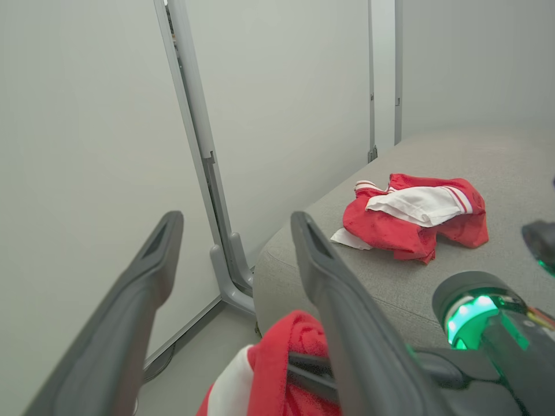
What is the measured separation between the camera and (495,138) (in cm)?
94.3

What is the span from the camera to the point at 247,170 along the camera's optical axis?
2.838ft

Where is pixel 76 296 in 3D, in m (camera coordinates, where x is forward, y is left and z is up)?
(0.528, 0.405, -0.180)

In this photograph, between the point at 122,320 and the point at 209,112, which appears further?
the point at 209,112

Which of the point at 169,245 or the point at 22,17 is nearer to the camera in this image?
the point at 169,245

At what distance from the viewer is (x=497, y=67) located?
100.5cm

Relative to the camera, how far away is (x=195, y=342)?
804 millimetres

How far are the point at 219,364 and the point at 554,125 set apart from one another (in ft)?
4.184

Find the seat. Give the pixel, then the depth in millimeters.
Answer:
(407, 285), 429 millimeters

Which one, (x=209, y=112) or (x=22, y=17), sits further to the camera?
(x=209, y=112)

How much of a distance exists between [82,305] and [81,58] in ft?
1.594

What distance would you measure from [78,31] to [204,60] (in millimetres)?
285

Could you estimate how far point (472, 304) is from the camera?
0.149 meters

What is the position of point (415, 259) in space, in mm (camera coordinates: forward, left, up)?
(451, -207, -78)

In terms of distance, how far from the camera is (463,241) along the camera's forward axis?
1.502 feet

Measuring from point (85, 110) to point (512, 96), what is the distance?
128.9 centimetres

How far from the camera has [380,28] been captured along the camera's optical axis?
3.979 ft

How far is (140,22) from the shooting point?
0.538m
